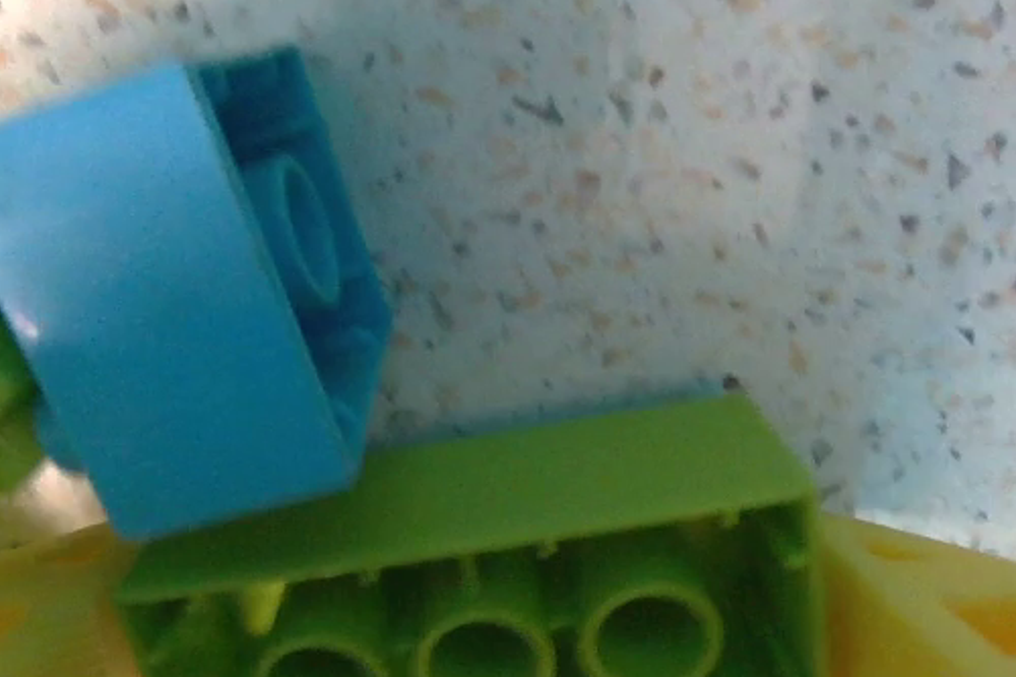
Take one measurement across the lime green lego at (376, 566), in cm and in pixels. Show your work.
Real size ≈ 6.4 cm
Opposite edges: (135, 566), (817, 566)
Size in the image = 817 - 135 = 682 px
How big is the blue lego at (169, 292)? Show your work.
Real size ≈ 3.1 cm
Opposite edges: (99, 93), (246, 511)
Size in the image = sqrt((246 - 99)^2 + (511 - 93)^2) = 443 px
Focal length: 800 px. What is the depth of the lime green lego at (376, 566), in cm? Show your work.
Distance = focal length * real size / size in the image = 800 * 6.4 / 682 = 7.5 cm
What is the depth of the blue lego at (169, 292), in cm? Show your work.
Distance = focal length * real size / size in the image = 800 * 3.1 / 443 = 5.6 cm
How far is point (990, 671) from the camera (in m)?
0.057
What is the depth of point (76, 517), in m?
0.095
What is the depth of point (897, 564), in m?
0.075
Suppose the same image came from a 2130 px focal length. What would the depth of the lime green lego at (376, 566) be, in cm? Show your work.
Distance = focal length * real size / size in the image = 2130 * 6.4 / 682 = 20.0 cm
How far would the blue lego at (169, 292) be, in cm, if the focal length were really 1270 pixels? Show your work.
Distance = focal length * real size / size in the image = 1270 * 3.1 / 443 = 8.9 cm
